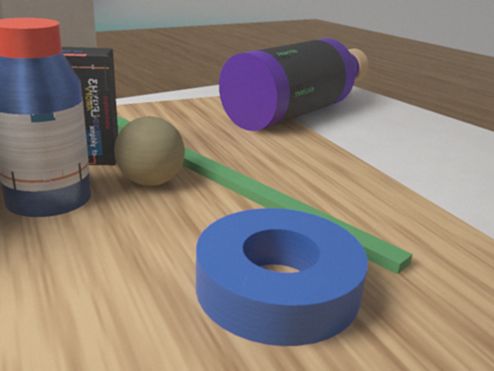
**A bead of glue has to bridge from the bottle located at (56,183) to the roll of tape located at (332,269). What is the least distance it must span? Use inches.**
3

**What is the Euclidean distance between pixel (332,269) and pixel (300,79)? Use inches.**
8

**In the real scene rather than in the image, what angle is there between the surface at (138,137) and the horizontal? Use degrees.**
47

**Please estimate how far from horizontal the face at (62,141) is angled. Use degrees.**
90

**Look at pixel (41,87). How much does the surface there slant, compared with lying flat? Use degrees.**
63

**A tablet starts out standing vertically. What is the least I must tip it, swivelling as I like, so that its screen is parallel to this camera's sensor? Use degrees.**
26

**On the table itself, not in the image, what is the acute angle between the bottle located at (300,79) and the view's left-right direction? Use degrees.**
48

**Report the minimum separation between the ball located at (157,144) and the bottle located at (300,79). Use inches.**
4

